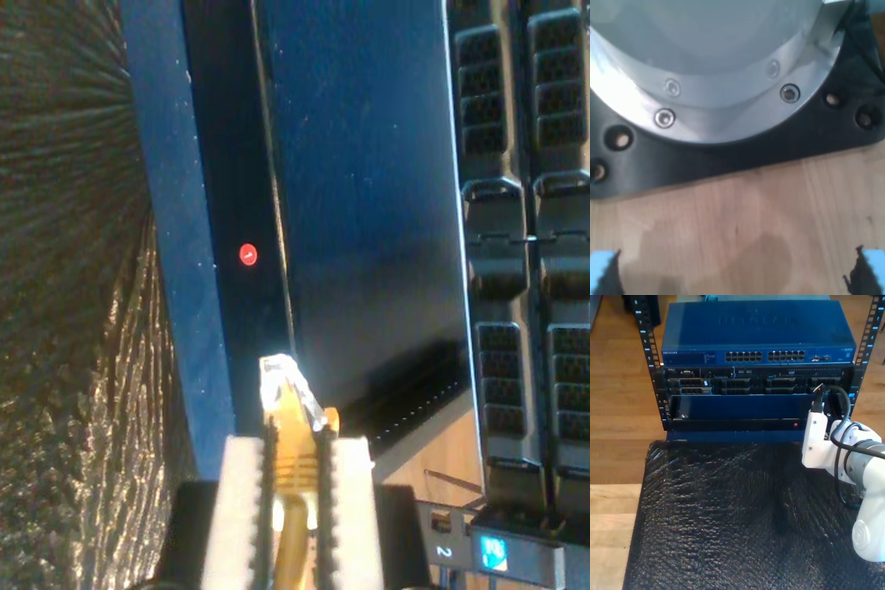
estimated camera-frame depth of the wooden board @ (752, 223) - 0.18 m
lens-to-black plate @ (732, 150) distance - 0.17 m
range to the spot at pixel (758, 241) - 0.18 m
